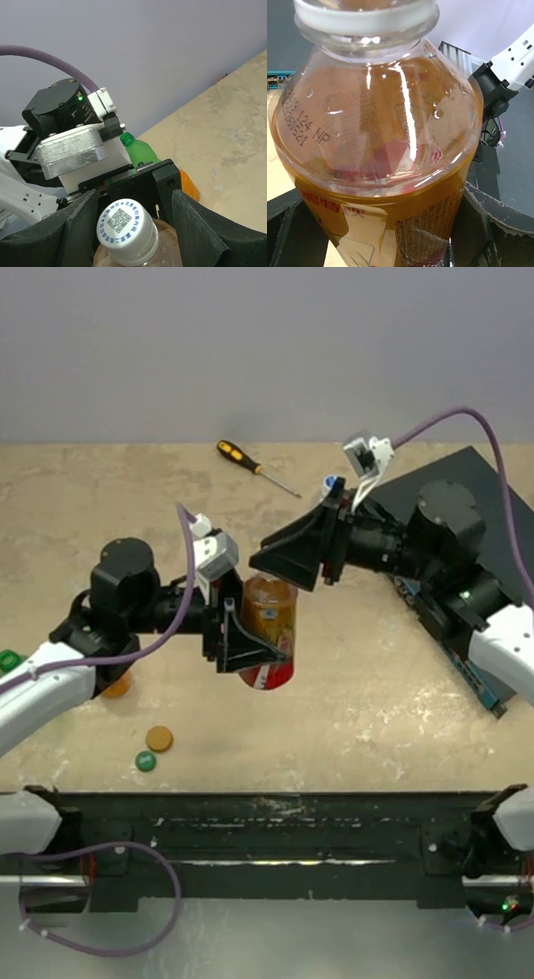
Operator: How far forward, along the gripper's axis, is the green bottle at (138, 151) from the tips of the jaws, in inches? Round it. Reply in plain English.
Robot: Around 12 in forward.
